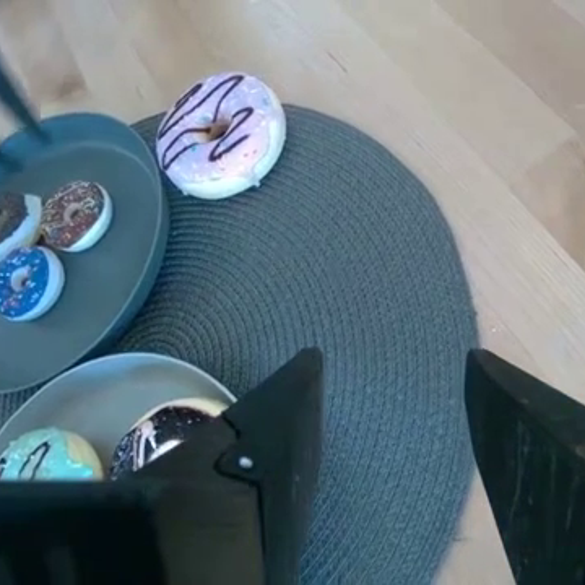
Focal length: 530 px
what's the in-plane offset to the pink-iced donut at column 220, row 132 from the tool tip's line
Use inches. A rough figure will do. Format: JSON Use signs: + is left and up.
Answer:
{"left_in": 4, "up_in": 1}
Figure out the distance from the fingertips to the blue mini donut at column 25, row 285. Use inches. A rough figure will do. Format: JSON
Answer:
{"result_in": 12}
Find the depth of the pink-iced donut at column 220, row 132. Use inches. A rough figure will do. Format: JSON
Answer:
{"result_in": 12}
